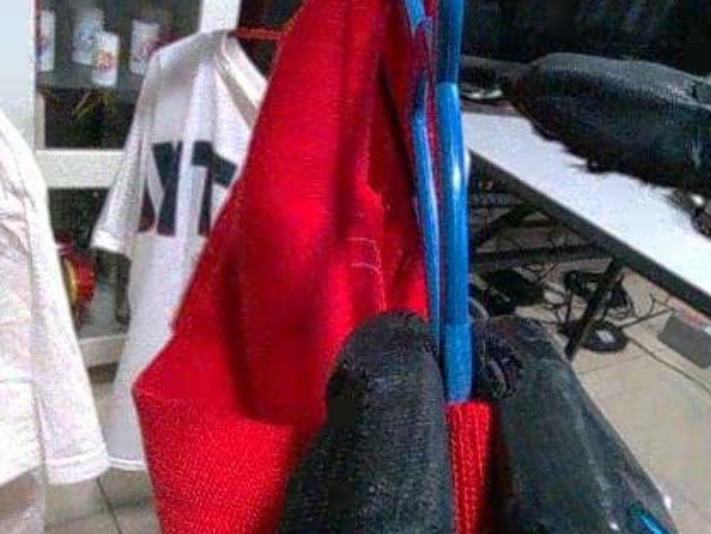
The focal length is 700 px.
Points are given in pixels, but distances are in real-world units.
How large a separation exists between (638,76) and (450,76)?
11.8cm

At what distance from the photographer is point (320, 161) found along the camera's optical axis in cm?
14.5

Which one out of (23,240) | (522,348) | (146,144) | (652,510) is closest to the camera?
(652,510)

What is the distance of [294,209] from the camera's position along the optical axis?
5.72 inches

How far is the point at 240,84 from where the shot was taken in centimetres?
69.1

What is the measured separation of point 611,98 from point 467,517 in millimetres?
153

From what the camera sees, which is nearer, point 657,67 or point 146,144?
point 657,67

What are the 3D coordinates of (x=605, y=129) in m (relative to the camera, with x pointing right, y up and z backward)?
(0.070, 0.038, -0.192)

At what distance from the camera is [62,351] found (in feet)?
1.74

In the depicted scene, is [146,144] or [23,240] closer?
[23,240]

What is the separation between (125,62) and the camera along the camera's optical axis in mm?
1080

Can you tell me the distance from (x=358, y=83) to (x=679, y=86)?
10.1 centimetres

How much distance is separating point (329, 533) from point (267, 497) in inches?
2.53

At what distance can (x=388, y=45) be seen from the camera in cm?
13.8

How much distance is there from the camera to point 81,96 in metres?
1.07

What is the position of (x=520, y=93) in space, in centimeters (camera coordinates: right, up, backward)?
(4.7, 5.0, -19.8)

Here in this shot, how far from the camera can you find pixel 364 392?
70mm

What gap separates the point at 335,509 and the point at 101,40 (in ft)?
3.64

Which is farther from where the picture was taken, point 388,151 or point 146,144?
point 146,144

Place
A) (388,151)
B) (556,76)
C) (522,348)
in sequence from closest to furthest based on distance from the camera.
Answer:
(522,348)
(388,151)
(556,76)

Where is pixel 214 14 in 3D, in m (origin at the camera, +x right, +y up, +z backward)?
(-0.214, 0.384, -1.079)

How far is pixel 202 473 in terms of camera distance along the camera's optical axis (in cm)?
12.3
